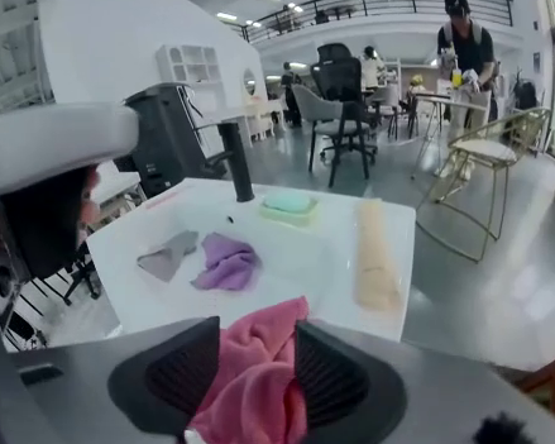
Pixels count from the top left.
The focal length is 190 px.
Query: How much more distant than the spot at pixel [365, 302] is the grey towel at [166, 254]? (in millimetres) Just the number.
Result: 244
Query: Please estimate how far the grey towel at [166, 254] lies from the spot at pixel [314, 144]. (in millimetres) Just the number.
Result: 1602
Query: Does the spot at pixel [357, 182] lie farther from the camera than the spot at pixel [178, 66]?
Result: no
